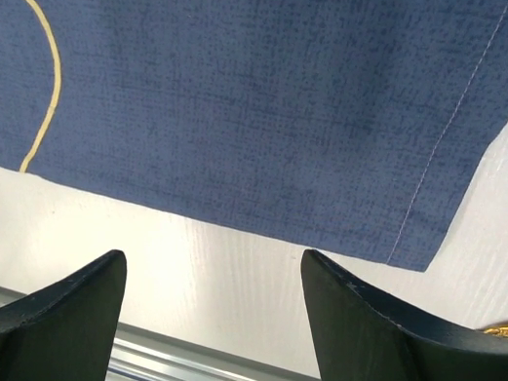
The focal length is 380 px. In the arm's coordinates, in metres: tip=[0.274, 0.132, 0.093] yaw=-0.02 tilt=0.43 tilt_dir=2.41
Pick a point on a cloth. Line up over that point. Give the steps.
Cloth: at (321, 107)
Where the gripper would land: (260, 165)
Gap right in the picture ≈ 0.027 m
Gap up in the picture ≈ 0.037 m
Picture right, in the arm's axes = (cos(yaw), sin(yaw)) = (cos(-0.02), sin(-0.02)) = (1.000, -0.020)
Picture up, in the arm's axes = (-sin(yaw), cos(yaw)) = (0.020, 1.000)
Move = gap right · picture right + gap up · picture up = 0.027 · (1.000, -0.020) + 0.037 · (0.020, 1.000) = (0.028, 0.036) m
Target = tip + move = (0.274, 0.132) + (0.028, 0.036) = (0.302, 0.168) m
Distance to move = √(0.028² + 0.036²) = 0.046 m
Lined up already (within 0.02 m)? 0.046 ≥ 0.02, so no
